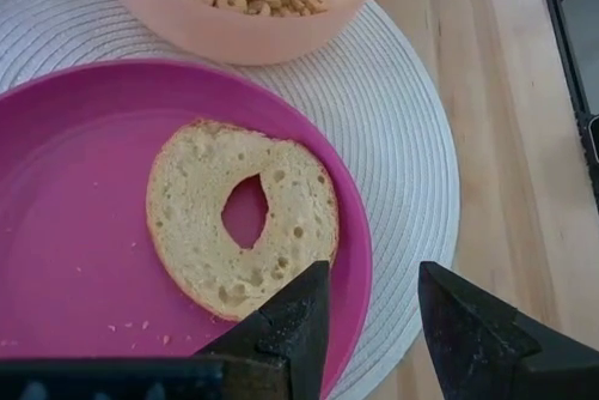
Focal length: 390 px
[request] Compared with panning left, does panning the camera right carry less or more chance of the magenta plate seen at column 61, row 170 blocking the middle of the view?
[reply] less
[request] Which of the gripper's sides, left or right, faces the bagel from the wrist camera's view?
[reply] left
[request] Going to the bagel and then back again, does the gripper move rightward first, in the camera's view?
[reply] no
